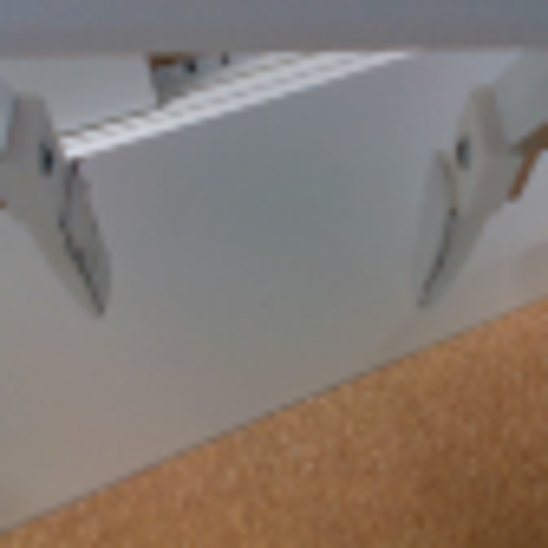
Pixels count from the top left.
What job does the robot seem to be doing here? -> It isn't clear from this photo, as the open gripper is just positioned over a plain grey surface.
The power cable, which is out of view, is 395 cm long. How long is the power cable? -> The power cable is 395 cm long.
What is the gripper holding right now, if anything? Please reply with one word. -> Nothing
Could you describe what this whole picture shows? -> Two pale gripper fingers reach in from the left and right over a smooth, plain grey surface. A speckled brown surface that looks like cork fills the lower right, and some bright white lines run along the far edge of the grey area. The image is quite blurry.
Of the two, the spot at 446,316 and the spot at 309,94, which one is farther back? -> The spot at 446,316.
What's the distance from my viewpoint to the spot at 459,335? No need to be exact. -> 0.54 m.
